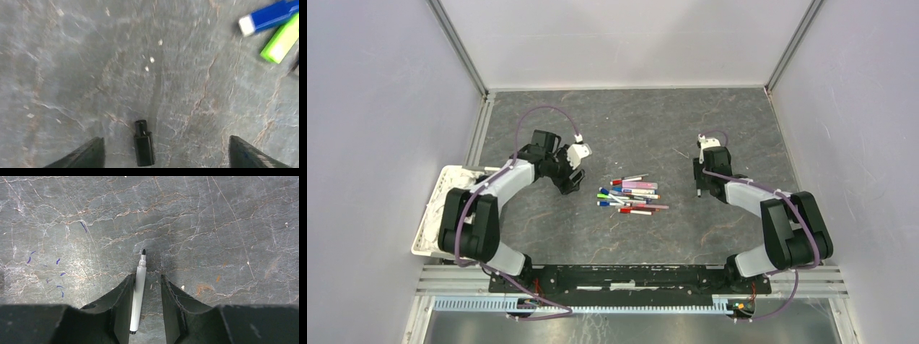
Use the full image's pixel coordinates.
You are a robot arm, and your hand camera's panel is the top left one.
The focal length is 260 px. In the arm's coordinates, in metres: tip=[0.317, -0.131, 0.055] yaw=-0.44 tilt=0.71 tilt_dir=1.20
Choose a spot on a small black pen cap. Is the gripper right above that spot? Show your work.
Small black pen cap: at (144, 143)
Spot straight below the gripper: (170, 124)
Offset right in the image ≈ -0.019 m
Offset up in the image ≈ -0.012 m
Image right, in the arm's axes = (cos(yaw), sin(yaw)) = (cos(-0.44), sin(-0.44)) = (0.905, -0.426)
Image up, in the arm's axes = (-sin(yaw), cos(yaw)) = (0.426, 0.905)
Move = offset right × image right + offset up × image up = -0.019 × (0.905, -0.426) + (-0.012) × (0.426, 0.905) = (-0.022, -0.003) m
Goal = tip + move = (0.317, -0.131) + (-0.022, -0.003) = (0.295, -0.134) m
Length of the move = √((-0.022)² + (-0.003)²) = 0.022 m
Lined up (within 0.02 m)? 0.022 ≥ 0.02, so no
